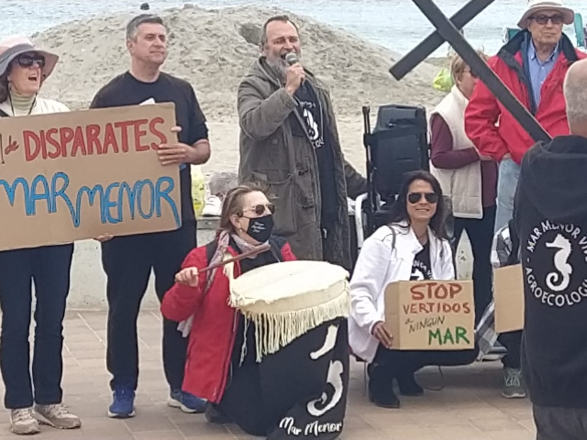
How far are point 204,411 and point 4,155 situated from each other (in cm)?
148

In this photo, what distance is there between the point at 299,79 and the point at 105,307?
2.80 m

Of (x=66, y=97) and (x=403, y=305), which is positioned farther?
(x=66, y=97)

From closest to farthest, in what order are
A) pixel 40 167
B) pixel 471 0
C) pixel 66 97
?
pixel 471 0, pixel 40 167, pixel 66 97

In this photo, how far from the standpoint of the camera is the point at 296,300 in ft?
17.6

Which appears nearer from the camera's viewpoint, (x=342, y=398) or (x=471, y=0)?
(x=471, y=0)

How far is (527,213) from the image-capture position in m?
3.45

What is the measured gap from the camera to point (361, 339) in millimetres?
6117

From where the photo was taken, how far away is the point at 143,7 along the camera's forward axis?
890 centimetres

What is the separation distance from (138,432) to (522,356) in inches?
99.7

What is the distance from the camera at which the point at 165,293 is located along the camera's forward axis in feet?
19.3

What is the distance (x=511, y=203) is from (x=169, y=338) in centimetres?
177

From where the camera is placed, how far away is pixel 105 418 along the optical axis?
5.93 m

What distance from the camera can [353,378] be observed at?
22.0 ft

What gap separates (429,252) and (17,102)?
207 centimetres

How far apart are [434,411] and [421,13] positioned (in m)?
2.69

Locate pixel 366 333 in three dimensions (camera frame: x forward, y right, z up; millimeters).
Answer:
(6101, 340, -529)

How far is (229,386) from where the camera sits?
220 inches

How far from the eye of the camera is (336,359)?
560 cm

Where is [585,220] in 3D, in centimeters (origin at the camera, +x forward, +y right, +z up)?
(325, 73, 0)

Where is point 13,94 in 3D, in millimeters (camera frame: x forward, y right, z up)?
(5557, -1186, 532)

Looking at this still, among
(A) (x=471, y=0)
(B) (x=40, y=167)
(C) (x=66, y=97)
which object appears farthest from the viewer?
(C) (x=66, y=97)

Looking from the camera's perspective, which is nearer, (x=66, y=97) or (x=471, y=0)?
(x=471, y=0)
